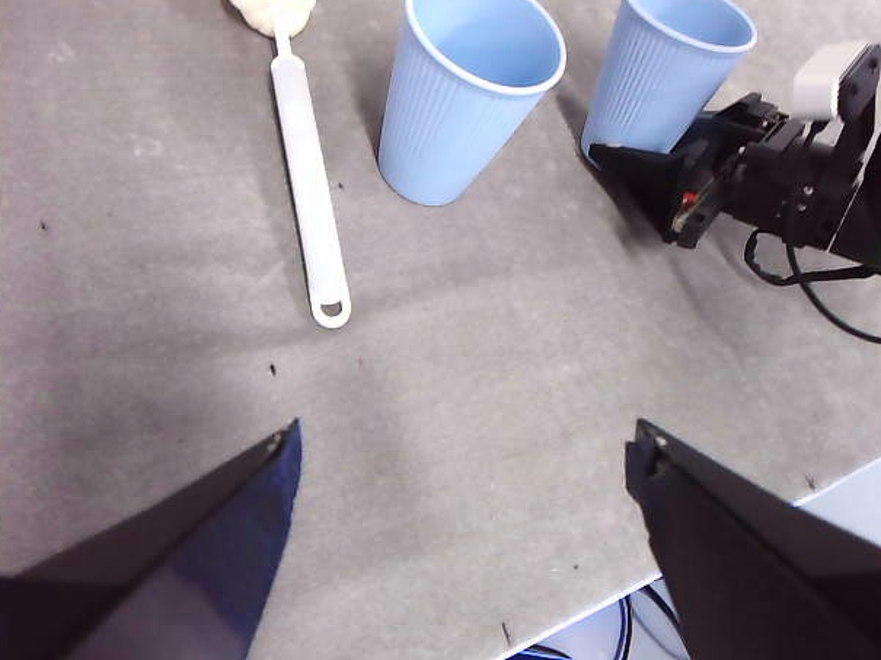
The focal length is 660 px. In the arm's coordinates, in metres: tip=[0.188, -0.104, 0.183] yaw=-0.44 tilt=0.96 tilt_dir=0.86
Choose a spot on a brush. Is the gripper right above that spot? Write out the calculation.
Brush: at (303, 179)
Going straight down, the gripper lands at: (319, 590)
Error right in the picture ≈ -0.034 m
Error up in the picture ≈ 0.196 m
Picture right, in the arm's axes = (cos(yaw), sin(yaw)) = (cos(-0.44), sin(-0.44)) = (0.905, -0.426)
Picture up, in the arm's axes = (-sin(yaw), cos(yaw)) = (0.426, 0.905)
Move = error right × picture right + error up × picture up = -0.034 × (0.905, -0.426) + 0.196 × (0.426, 0.905) = (0.053, 0.192) m
Target = tip + move = (0.188, -0.104) + (0.053, 0.192) = (0.241, 0.088) m
Length of the move = √(0.053² + 0.192²) = 0.199 m
Lined up (within 0.02 m)? 0.199 ≥ 0.02, so no
